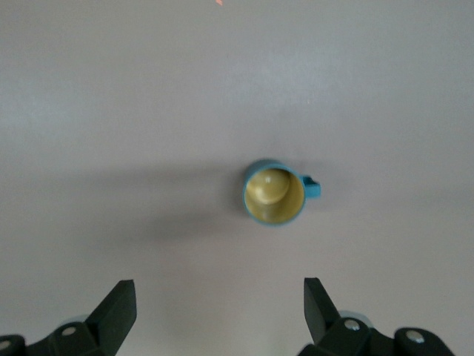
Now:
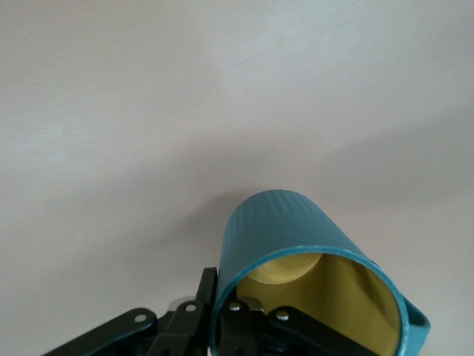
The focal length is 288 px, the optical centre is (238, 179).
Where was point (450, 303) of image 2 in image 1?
[251, 314]
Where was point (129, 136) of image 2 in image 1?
[69, 141]
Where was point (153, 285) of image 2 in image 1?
[54, 246]
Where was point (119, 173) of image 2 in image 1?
[54, 162]
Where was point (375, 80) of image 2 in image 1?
[230, 157]
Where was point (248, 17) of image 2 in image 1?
[164, 96]
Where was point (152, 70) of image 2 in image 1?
[96, 105]
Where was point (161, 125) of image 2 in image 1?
[92, 141]
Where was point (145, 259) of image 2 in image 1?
[54, 226]
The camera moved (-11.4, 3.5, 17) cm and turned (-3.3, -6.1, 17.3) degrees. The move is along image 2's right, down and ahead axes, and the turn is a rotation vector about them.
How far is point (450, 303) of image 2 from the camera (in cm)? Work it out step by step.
Same point in image 1: (251, 314)
Lens distortion: small
Without the rotation = (251, 314) rotated by (3.3, 6.1, -17.3) degrees = (318, 282)
Parallax in x = 318 - 450 = -132 px
Pixels from centre = 318 - 238 = 80 px
Depth = (focal length · move right - pixels from centre · move ahead) / parallax = (288 · (-11.4) - 80 · 17) / (-132) = (-3283.2 - 1360) / (-132) = -4643.2 / (-132) = 35.2 cm
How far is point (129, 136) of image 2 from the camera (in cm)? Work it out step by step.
Same point in image 1: (69, 141)
Lens distortion: small
Without the rotation = (69, 141) rotated by (3.3, 6.1, -17.3) degrees = (101, 172)
Parallax in y = 172 - 136 = 36 px
Pixels from centre = 172 - 179 = -7 px
Depth = (focal length · move down - pixels from centre · move ahead) / parallax = (288 · 3.5 - (-7) · 17) / 36 = (1008 - (-119)) / 36 = 1127 / 36 = 31.3 cm
